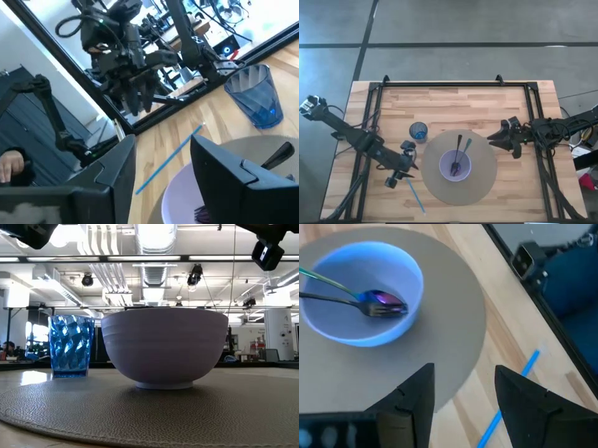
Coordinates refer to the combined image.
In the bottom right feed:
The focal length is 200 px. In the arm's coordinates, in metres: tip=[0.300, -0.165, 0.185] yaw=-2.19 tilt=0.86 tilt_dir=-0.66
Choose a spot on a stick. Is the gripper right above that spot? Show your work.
Stick: at (493, 424)
Spot straight below the gripper: (449, 420)
Error right in the picture ~ 0.061 m
Error up in the picture ~ -0.006 m
Picture right, in the arm's axes = (cos(yaw), sin(yaw)) = (cos(-2.19), sin(-2.19)) = (-0.580, -0.814)
Picture up, in the arm's axes = (-sin(yaw), cos(yaw)) = (0.814, -0.580)
Move = error right * picture right + error up * picture up = 0.061 * (-0.580, -0.814) + (-0.006) * (0.814, -0.580) = (-0.040, -0.046) m
New position = tip + move = (0.300, -0.165) + (-0.040, -0.046) = (0.260, -0.211) m
Length of the move = sqrt((-0.040)**2 + (-0.046)**2) = 0.061 m
Lined up (within 0.02 m)? 0.061 >= 0.02, so no
